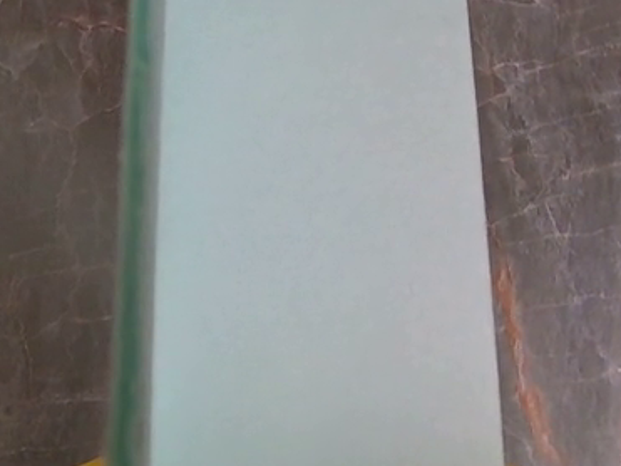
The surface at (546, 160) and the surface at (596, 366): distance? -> 5.9 cm.
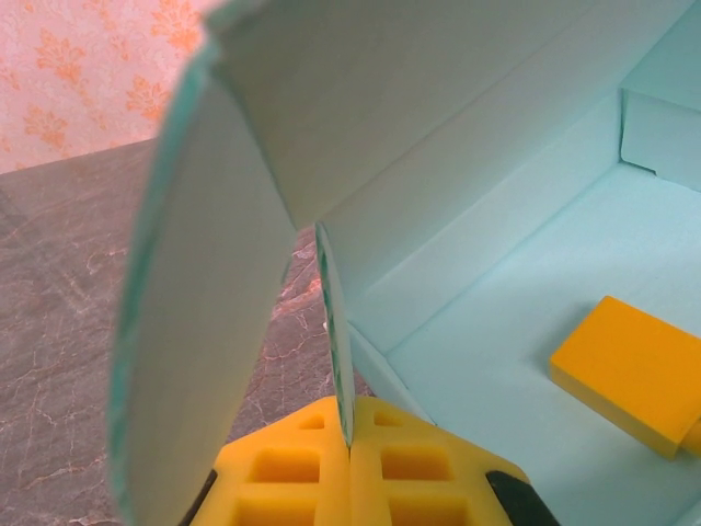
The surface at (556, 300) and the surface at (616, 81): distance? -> 8.6 cm.
